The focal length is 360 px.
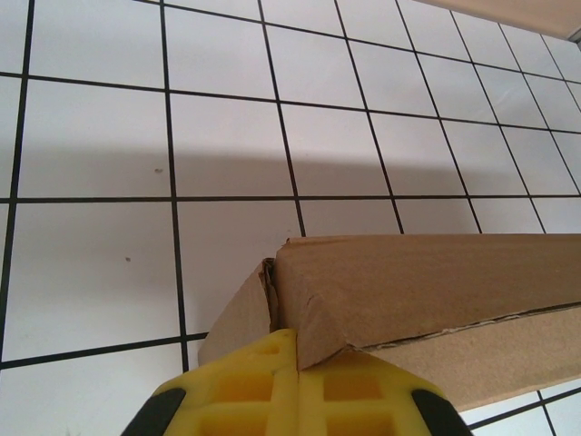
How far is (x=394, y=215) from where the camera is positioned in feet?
1.099

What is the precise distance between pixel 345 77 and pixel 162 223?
0.249 meters

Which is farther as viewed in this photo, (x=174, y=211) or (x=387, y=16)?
(x=387, y=16)

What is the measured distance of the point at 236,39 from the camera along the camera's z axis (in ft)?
1.143

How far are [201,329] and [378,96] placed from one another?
0.299 meters

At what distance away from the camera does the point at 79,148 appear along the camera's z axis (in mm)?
256

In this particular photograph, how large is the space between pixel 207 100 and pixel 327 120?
0.378 feet

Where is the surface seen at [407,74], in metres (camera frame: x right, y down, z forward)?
(0.140, -0.173, 0.423)

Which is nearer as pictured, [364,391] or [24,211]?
[364,391]

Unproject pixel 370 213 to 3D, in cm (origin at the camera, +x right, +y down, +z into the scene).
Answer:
(7.4, -0.6, 32.6)

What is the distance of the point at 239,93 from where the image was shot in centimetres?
32.5

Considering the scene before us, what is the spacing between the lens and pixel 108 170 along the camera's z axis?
25.7 cm

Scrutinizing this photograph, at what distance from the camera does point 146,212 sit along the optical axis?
256mm

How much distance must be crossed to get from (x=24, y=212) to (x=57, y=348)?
3.53 inches

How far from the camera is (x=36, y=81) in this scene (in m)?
0.263

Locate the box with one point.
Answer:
[408, 291]

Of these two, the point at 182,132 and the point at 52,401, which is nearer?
the point at 52,401

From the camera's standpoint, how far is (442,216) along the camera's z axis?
0.356 m
